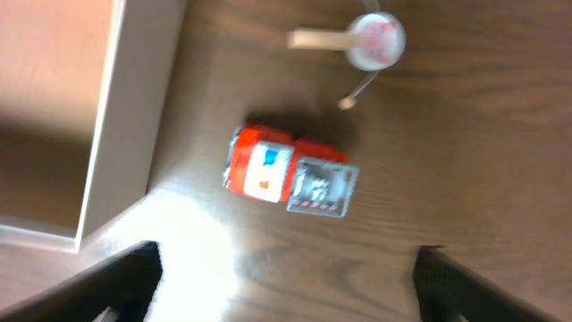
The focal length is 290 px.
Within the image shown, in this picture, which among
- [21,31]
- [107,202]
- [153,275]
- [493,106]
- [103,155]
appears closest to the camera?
[153,275]

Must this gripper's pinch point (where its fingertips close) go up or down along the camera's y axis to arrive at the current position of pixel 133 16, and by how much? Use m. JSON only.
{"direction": "up", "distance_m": 0.119}

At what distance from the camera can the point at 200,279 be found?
290mm

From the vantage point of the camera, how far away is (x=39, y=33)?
0.245m

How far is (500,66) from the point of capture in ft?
0.937

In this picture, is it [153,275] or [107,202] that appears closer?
[153,275]

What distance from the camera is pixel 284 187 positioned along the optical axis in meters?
0.214

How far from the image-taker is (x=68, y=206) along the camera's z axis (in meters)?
0.264

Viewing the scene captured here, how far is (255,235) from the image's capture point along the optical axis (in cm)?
28.8

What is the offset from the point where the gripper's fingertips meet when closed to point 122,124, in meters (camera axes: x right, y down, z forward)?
(-0.105, -0.058, 0.094)

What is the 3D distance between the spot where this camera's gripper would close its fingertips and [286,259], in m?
0.211

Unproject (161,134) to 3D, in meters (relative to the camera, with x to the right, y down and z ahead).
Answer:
(-0.113, -0.023, 0.268)

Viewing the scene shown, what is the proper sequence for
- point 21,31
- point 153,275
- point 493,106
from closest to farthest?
point 153,275 → point 21,31 → point 493,106

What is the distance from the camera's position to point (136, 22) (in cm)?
17.5

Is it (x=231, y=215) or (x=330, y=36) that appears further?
(x=231, y=215)

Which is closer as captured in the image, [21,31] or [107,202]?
[107,202]

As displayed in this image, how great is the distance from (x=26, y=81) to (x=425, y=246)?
410 mm

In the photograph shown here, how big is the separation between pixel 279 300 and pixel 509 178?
0.274m

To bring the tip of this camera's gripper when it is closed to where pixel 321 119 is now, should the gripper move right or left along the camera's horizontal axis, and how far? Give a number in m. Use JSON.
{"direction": "right", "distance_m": 0.037}

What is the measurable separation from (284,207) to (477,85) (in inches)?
8.95

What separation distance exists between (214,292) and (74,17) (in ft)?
0.928

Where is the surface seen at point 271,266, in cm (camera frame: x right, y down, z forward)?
(-1.2, 10.9, 29.4)

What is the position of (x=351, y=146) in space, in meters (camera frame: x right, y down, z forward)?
(0.067, -0.013, 0.284)

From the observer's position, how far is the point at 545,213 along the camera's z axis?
312mm

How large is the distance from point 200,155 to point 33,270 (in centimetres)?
19.5

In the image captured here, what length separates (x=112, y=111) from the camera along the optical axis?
169mm

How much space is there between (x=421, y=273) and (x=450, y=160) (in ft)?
0.798
